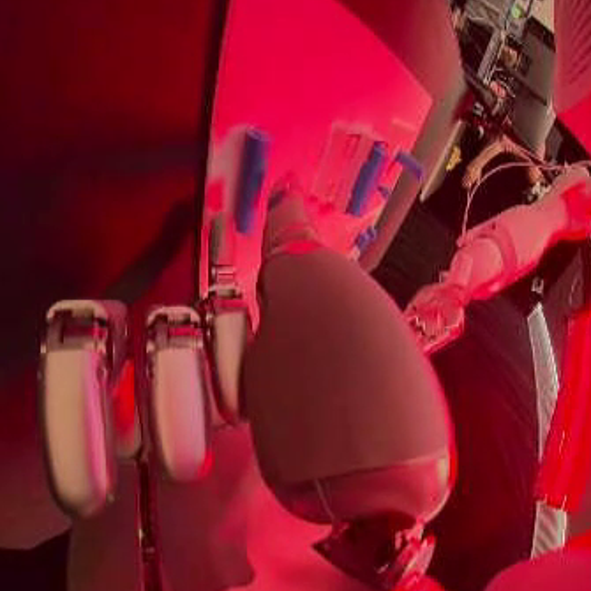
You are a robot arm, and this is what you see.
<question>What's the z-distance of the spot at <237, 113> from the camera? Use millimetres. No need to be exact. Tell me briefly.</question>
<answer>Somewhere near 102 mm.</answer>
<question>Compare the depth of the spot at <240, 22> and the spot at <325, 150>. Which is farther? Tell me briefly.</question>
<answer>The spot at <325, 150> is deeper.</answer>
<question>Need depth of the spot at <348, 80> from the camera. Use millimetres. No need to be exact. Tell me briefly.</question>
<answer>Approximately 146 mm.</answer>
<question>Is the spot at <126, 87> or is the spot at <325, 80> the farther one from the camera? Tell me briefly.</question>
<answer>Probably the spot at <325, 80>.</answer>
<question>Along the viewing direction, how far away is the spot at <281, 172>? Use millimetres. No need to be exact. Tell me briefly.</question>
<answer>153 mm, roughly.</answer>
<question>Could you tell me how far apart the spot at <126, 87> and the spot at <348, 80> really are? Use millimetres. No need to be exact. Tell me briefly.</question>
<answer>Close to 149 mm.</answer>
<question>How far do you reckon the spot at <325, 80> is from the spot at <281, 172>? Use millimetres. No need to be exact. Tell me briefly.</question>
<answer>Close to 59 mm.</answer>
